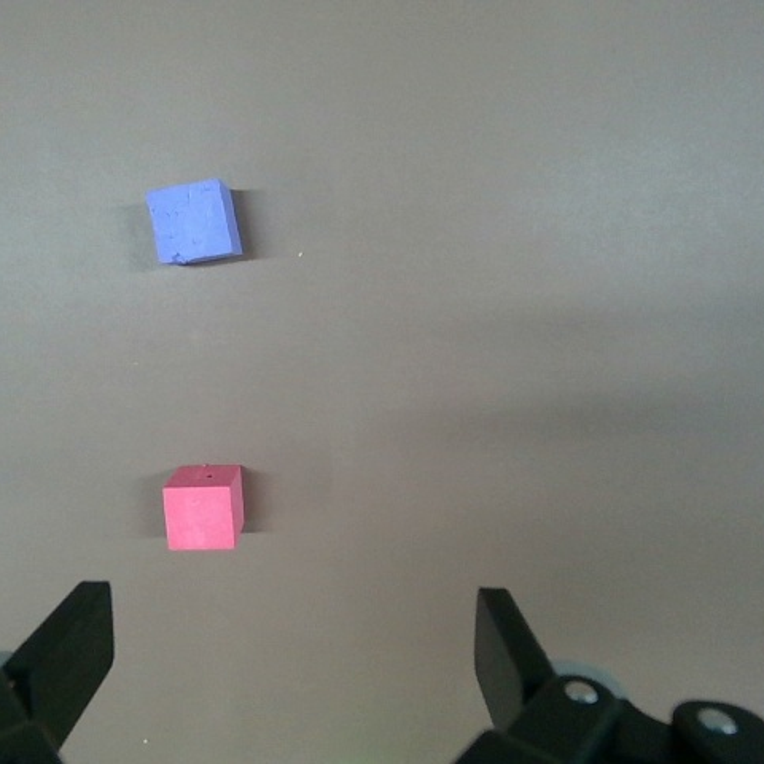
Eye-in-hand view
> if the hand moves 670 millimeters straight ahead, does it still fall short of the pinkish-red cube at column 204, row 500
no
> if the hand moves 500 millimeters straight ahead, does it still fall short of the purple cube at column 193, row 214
no
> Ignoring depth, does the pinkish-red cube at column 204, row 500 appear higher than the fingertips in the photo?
yes
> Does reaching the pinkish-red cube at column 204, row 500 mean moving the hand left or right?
left
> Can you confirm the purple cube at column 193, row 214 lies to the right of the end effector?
no
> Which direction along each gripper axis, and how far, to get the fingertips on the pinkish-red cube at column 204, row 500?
left: 104 millimeters, then down: 68 millimeters, then forward: 370 millimeters
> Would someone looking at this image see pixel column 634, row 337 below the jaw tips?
no
